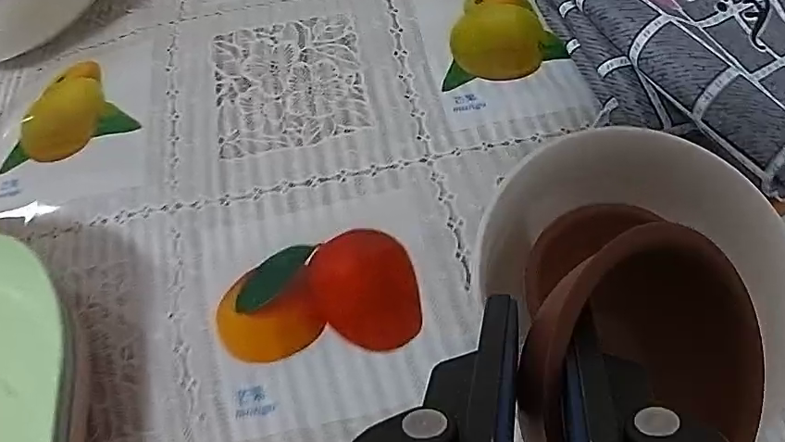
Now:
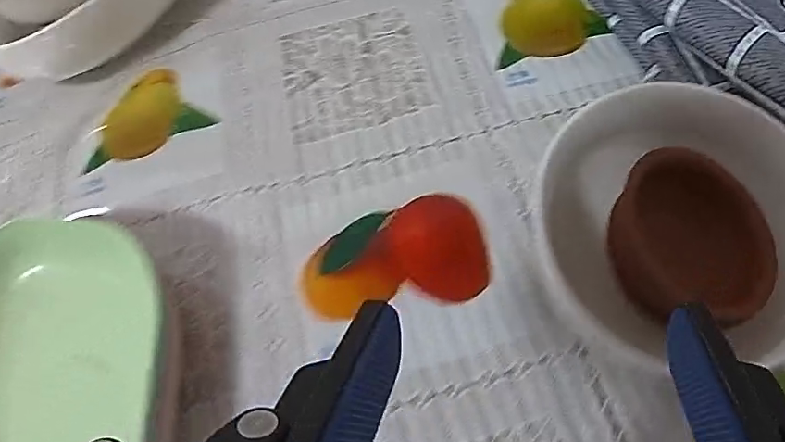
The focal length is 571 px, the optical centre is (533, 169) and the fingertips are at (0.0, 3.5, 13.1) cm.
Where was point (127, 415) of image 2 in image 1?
out of view
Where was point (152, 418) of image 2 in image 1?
out of view
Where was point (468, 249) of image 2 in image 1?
[398, 293]
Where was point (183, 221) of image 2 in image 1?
[99, 236]
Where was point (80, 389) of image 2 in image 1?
out of view
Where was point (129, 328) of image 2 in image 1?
[35, 351]
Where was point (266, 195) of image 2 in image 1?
[186, 213]
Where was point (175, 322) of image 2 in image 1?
[83, 348]
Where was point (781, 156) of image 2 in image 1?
[746, 212]
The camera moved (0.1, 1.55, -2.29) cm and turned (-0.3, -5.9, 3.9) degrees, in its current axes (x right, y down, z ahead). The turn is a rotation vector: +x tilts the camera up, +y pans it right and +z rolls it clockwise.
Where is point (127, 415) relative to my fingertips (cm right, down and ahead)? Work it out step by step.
In image 1: out of view, so can't triangulate
Depth by eye ≈ 17.7 cm
Right of the camera ≈ -17.0 cm
Down from the camera ≈ 10.3 cm
Offset = (right, down, depth) − fingertips = (-17.0, 10.3, 17.7) − (0.0, 3.5, 13.1) = (-17.0, 6.8, 4.6) cm
If I closed now, would that point be between the fingertips? no
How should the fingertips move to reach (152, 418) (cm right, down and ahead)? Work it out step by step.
In image 1: out of view, so can't triangulate
Depth by eye ≈ 15.9 cm
Right of the camera ≈ -13.9 cm
Down from the camera ≈ 9.1 cm
Offset = (right, down, depth) − fingertips = (-13.9, 9.1, 15.9) − (0.0, 3.5, 13.1) = (-13.9, 5.6, 2.8) cm
If I closed now, would that point be between the fingertips? no
